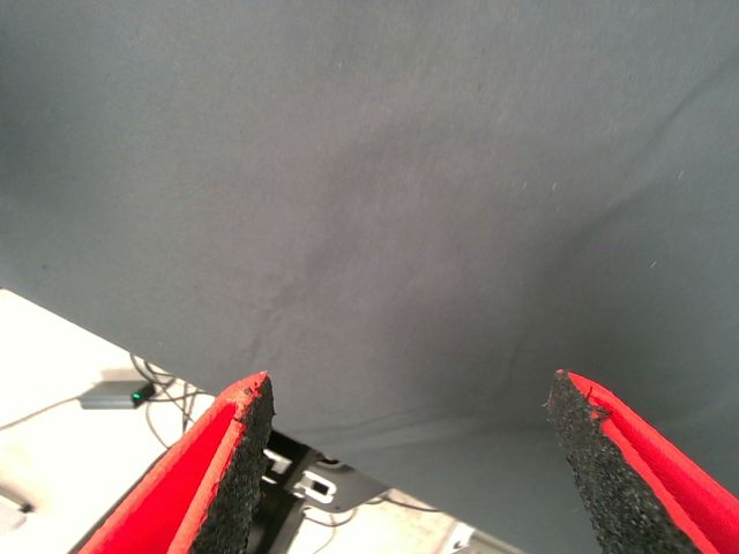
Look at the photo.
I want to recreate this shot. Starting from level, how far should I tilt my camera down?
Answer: 71 degrees
